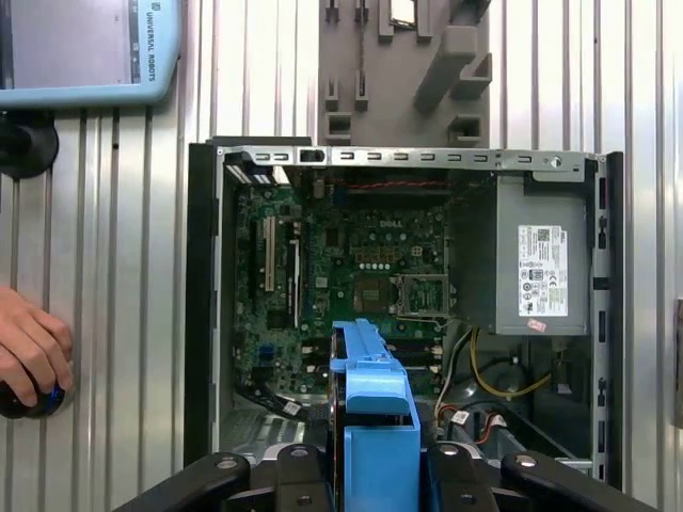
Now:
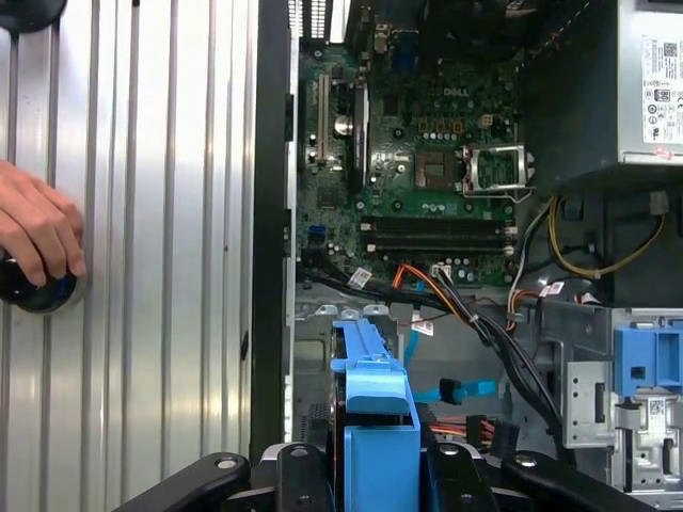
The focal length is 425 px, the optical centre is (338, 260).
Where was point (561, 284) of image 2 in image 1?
[467, 414]
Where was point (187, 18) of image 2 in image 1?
[158, 160]
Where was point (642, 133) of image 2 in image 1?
[518, 308]
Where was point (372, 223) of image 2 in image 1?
[314, 345]
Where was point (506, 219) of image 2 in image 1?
[435, 337]
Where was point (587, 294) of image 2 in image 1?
[497, 417]
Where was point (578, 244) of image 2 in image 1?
[505, 356]
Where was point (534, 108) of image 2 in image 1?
[457, 242]
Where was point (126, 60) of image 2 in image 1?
[107, 198]
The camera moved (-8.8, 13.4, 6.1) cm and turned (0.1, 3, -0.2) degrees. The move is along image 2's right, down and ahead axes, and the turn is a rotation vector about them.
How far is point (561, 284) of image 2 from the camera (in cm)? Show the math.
Same point in image 1: (467, 414)
Lens distortion: small
With the camera's turn undone = (467, 414) rotated by (-0.1, -3, 0.2) degrees = (443, 413)
Disparity in y = 413 − 284 = 129 px
Pixels from centre = 413 − 260 = 153 px
Depth = (focal length × move down − pixels from centre × move ahead) / disparity = (425 × 13.4 − 153 × 6.1) / 129 = (5695 − 933.3) / 129 = 4761.7 / 129 = 36.9 cm
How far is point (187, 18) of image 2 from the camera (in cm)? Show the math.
Same point in image 1: (158, 160)
Lens distortion: small
With the camera's turn undone = (158, 160) rotated by (-0.1, -3, 0.2) degrees = (132, 158)
Disparity in y = 158 − 18 = 140 px
Pixels from centre = 158 − 260 = -102 px
Depth = (focal length × move down − pixels from centre × move ahead) / disparity = (425 × 13.4 − (-102) × 6.1) / 140 = (5695 − (-622.2)) / 140 = 6317.2 / 140 = 45.1 cm
